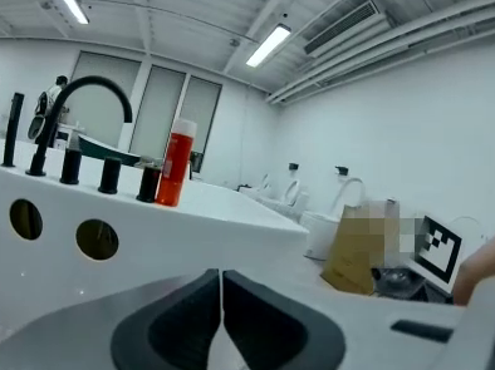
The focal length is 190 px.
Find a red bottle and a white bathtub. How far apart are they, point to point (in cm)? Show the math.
Red bottle: pixel (177, 162), depth ≈ 44.7 cm
White bathtub: pixel (96, 238), depth ≈ 41.7 cm
Gap across the image ≈ 28.6 cm
Depth gap = 44.7 − 41.7 = 3.0 cm
Total distance = √(gap across the image² + depth gap²) = √(28.6² + 3.0²) = 28.8 cm
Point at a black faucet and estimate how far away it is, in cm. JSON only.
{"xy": [50, 127], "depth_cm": 37.4}
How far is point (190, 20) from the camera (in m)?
2.543
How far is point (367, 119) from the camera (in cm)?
213.9
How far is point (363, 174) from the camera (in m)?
2.086
